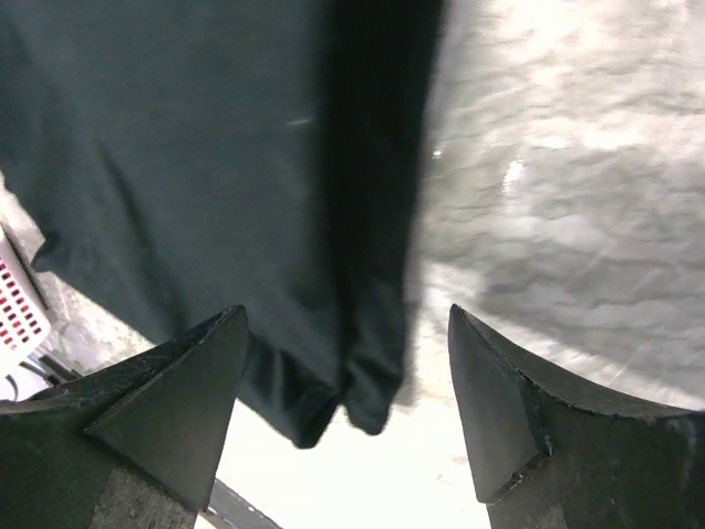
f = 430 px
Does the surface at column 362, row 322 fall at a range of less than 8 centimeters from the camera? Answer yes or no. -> No
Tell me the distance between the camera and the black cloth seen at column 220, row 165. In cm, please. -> 13.3
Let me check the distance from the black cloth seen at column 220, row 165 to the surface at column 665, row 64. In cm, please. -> 11.8
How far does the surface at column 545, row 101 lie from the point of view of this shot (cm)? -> 11.2
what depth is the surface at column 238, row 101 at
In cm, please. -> 11.1
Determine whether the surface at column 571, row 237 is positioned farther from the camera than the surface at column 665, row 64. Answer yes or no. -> Yes
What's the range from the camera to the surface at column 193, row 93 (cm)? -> 11.8
